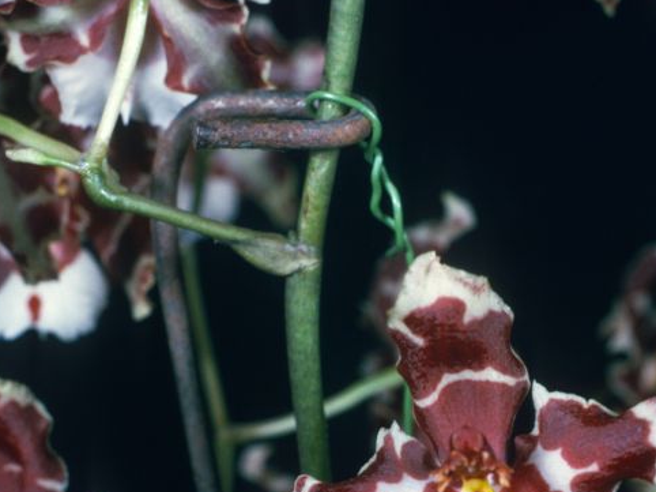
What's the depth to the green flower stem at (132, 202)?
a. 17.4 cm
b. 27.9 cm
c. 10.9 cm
b
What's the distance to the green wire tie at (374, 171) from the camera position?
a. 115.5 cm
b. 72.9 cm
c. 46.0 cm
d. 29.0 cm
d
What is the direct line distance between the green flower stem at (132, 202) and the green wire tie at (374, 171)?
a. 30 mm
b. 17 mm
a
